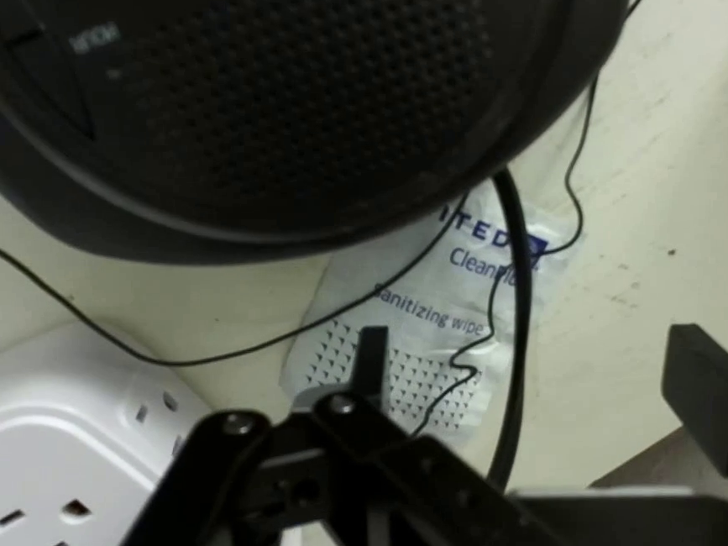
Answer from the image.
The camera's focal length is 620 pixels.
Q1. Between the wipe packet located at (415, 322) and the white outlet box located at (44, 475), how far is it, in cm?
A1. ~10 cm

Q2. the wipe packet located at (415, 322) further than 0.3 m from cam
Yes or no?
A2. no

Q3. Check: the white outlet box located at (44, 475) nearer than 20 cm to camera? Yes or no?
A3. yes

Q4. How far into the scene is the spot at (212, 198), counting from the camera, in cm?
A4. ~11 cm

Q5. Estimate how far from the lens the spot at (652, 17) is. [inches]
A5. ~6 in

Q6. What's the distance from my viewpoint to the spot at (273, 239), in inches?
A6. ~5 in

